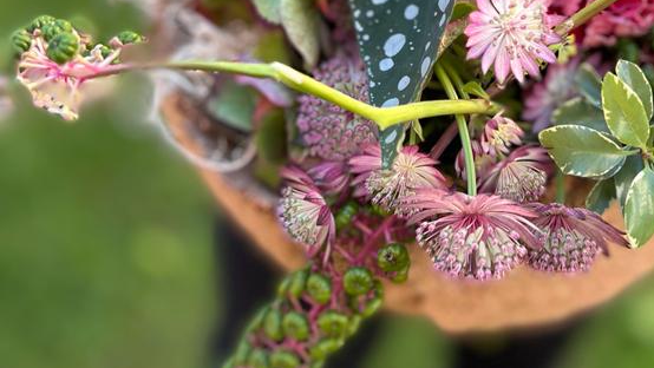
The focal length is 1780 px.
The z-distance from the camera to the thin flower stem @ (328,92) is five hundred twenty-five millimetres.
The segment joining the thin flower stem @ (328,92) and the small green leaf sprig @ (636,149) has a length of ninety-eight millimetres.
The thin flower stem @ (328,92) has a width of four millimetres.
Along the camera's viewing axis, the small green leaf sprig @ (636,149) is five hundred fifty millimetres out.
